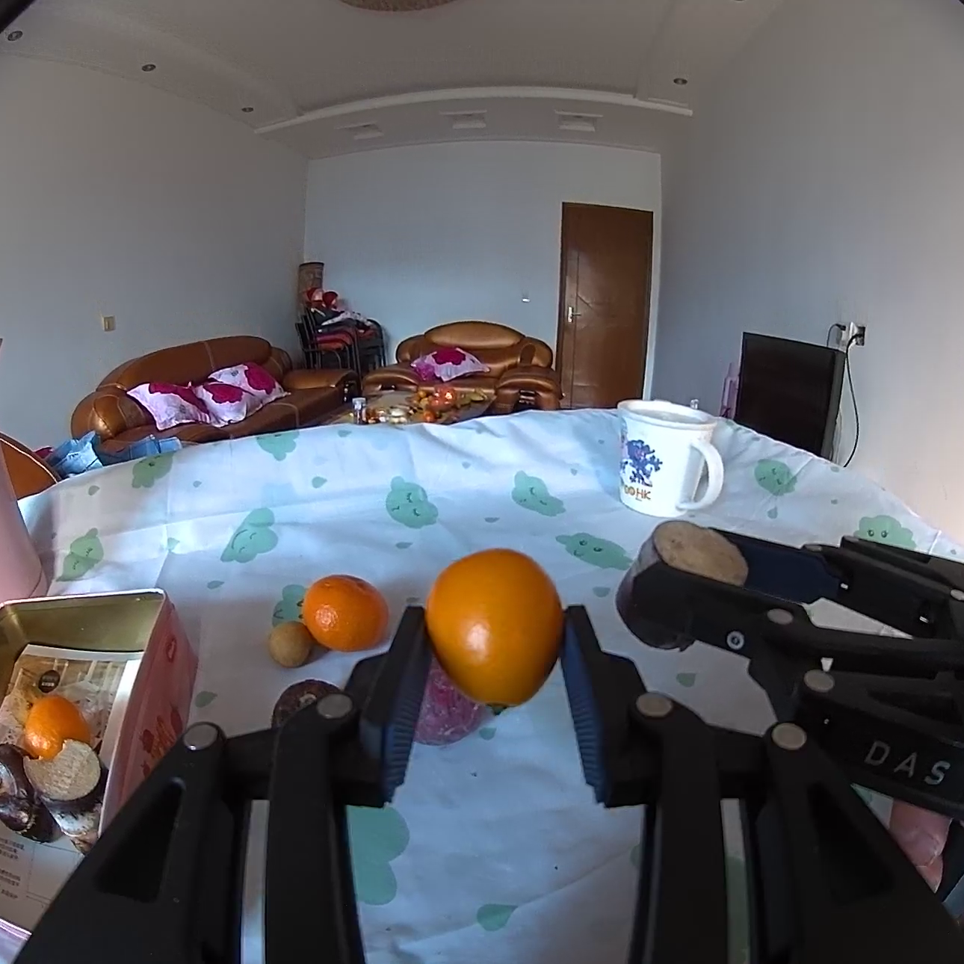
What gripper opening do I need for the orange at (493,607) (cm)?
Something like 3.2 cm.
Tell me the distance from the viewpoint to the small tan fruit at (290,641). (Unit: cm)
It's 21.5 cm away.
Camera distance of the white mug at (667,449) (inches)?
Depth: 15.2 in.
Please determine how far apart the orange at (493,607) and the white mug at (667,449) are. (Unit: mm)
Just about 331 mm.
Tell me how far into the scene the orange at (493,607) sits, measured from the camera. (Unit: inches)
Somewhere near 4.0 in.
